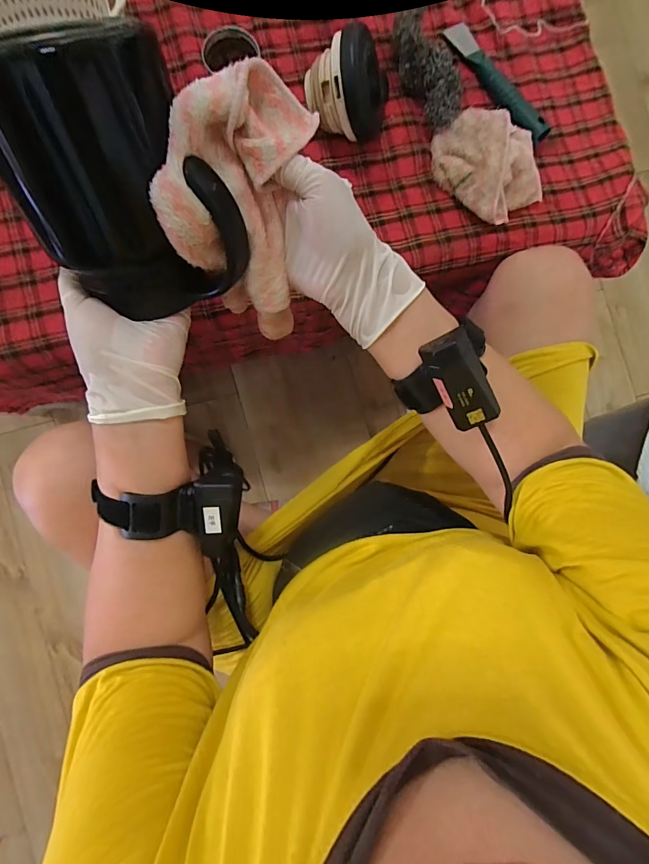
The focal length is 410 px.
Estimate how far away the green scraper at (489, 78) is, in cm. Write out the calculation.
Opposite edges: (449, 26), (542, 140)
Actual size ≈ 16.3 cm
Size in the image = √((542 − 449)² + (140 − 26)²) = 147 px
Distance from the camera = focal length × actual size / size in the image = 410 × 16.3 / 147 = 45.5 cm
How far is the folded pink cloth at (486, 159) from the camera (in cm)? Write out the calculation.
Opposite edges: (490, 109), (490, 225)
Actual size ≈ 12.4 cm
Size in the image = 225 − 109 = 116 px
Distance from the camera = focal length × actual size / size in the image = 410 × 12.4 / 116 = 43.8 cm
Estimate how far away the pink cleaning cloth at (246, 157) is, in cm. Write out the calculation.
Opposite edges: (259, 57), (227, 308)
Actual size ≈ 18.1 cm
Size in the image = √((259 − 227)² + (308 − 57)²) = 253 px
Distance from the camera = focal length × actual size / size in the image = 410 × 18.1 / 253 = 29.3 cm
